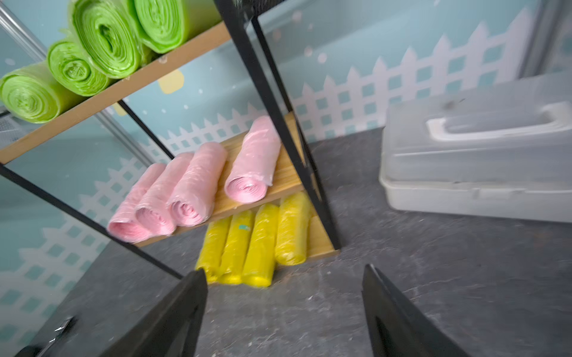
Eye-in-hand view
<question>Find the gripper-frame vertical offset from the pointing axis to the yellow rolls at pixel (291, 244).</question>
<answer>Down 6.7 in</answer>
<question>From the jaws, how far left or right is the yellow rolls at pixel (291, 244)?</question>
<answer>Right 0.6 in</answer>
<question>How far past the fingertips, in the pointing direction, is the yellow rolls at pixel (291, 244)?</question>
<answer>Approx. 7.7 in</answer>
